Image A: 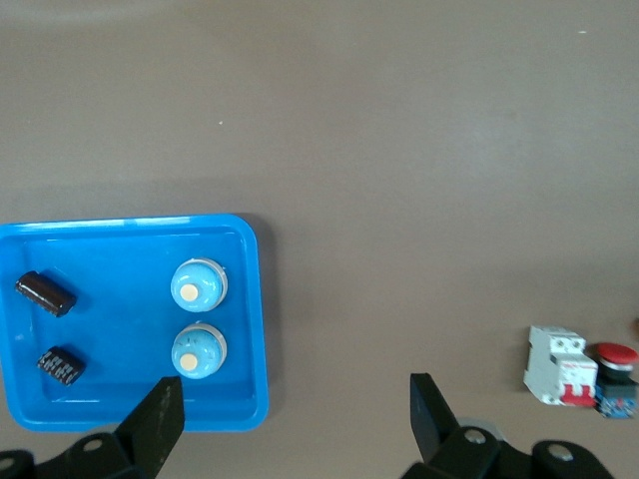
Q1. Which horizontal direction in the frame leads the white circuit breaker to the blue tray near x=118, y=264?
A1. left

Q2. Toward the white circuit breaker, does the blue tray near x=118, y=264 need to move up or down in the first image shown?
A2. down

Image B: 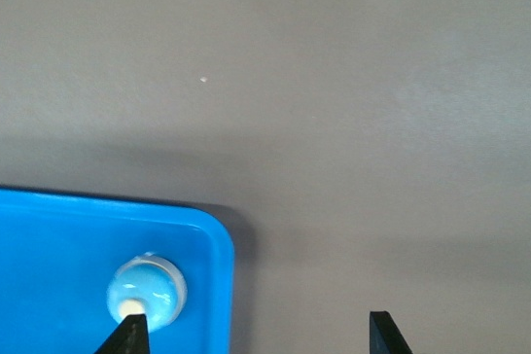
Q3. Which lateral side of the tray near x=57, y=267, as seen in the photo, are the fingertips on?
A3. right

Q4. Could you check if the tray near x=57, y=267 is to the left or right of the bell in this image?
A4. left

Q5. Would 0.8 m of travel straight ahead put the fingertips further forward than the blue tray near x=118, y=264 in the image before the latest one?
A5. Yep.

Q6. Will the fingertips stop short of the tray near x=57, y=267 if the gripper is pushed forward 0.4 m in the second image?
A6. Nope.

